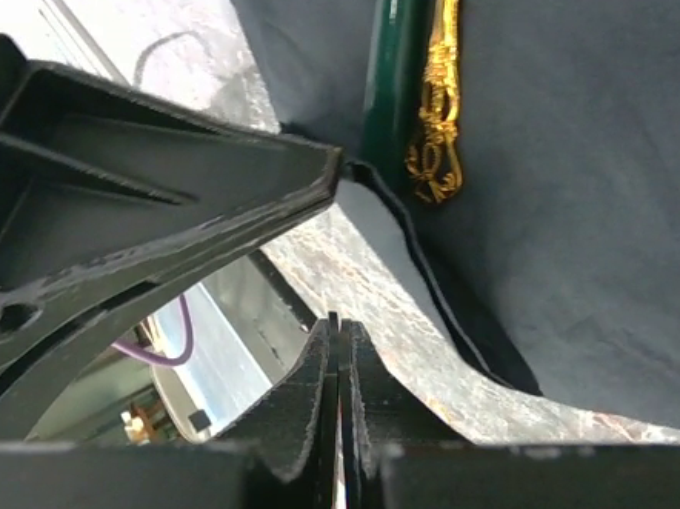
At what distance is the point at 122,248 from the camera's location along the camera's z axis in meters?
0.144

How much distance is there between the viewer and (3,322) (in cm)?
13.1

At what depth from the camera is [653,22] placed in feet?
0.343

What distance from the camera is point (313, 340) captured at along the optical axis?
127 millimetres

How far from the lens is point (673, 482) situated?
0.106 feet

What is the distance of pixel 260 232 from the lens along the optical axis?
15.4 centimetres

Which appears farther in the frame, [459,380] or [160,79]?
[160,79]

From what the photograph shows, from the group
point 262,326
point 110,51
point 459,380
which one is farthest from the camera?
point 110,51

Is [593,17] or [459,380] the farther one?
[459,380]

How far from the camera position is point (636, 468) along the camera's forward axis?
0.033m

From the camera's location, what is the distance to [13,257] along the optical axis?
0.478 ft

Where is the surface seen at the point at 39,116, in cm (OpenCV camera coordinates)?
(-7.8, -3.6, 15.6)

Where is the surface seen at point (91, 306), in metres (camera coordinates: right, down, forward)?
(-0.061, 0.013, 0.149)

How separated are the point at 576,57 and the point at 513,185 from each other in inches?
1.51

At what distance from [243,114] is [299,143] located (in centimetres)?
14.5

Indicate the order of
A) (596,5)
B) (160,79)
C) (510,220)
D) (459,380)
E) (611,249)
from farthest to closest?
(160,79)
(459,380)
(510,220)
(611,249)
(596,5)

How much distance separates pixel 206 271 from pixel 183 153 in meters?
0.031

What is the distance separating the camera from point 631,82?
0.113 metres

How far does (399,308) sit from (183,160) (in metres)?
0.114

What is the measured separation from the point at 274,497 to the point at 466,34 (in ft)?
0.418

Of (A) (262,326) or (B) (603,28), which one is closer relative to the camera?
(B) (603,28)

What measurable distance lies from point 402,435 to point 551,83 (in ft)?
0.284

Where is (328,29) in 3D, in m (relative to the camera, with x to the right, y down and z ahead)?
(-0.004, -0.072, 0.191)
